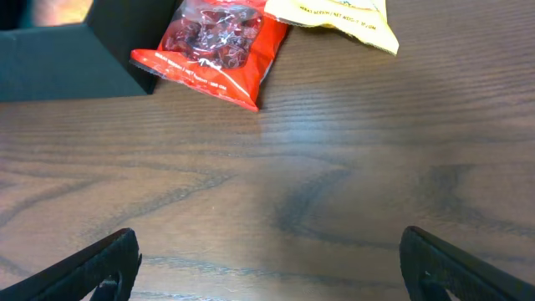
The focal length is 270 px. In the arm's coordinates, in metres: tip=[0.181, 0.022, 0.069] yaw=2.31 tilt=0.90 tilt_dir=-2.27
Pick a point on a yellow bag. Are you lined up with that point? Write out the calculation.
Yellow bag: at (355, 16)
Where the gripper would land, going straight down: (287, 263)
Error right in the image ~ 0.062 m
Error up in the image ~ 0.175 m
Image right, in the arm's axes = (cos(yaw), sin(yaw)) = (cos(2.31), sin(2.31)) = (-0.674, 0.739)
Image up, in the arm's axes = (-sin(yaw), cos(yaw)) = (-0.739, -0.674)
Move = error right * image right + error up * image up = 0.062 * (-0.674, 0.739) + 0.175 * (-0.739, -0.674) = (-0.171, -0.072) m
Goal = tip + move = (0.181, 0.022) + (-0.171, -0.072) = (0.010, -0.050) m
Length of the move = sqrt((-0.171)**2 + (-0.072)**2) = 0.186 m
Lined up (within 0.02 m)? 0.186 >= 0.02, so no
